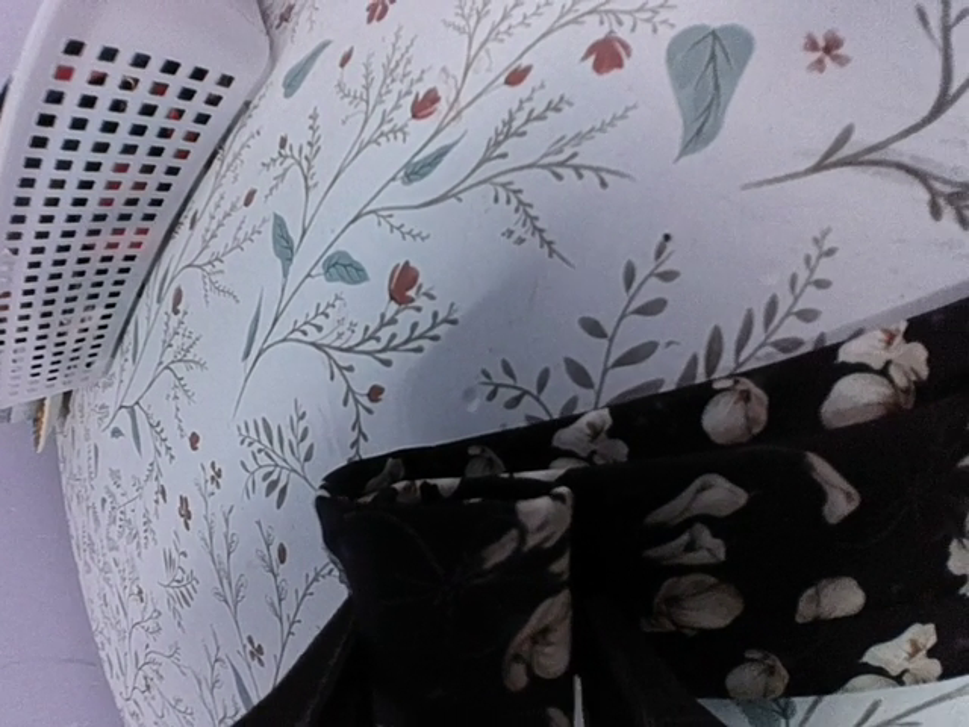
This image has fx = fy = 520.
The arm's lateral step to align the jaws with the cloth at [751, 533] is 1.7 in right.
